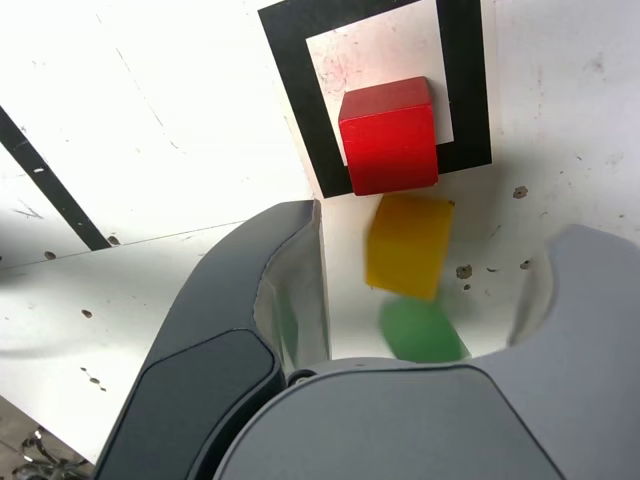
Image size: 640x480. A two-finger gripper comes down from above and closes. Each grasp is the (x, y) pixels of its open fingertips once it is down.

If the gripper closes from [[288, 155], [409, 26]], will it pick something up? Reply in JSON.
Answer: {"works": false, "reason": "slips"}

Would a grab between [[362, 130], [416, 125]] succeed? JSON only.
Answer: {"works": false, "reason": "too_narrow"}

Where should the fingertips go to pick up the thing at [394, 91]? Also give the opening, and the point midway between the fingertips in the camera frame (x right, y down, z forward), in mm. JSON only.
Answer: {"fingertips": [[329, 140], [452, 116]], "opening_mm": 63, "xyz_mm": [36, -57, 199]}

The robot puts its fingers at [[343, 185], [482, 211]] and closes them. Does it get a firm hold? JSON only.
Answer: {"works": false, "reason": "slips"}

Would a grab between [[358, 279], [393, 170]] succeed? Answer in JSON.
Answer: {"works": false, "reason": "blocked"}

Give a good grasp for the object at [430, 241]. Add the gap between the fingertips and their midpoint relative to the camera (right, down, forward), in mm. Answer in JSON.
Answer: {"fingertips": [[346, 232], [456, 242]], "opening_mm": 65, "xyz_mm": [50, -2, 233]}

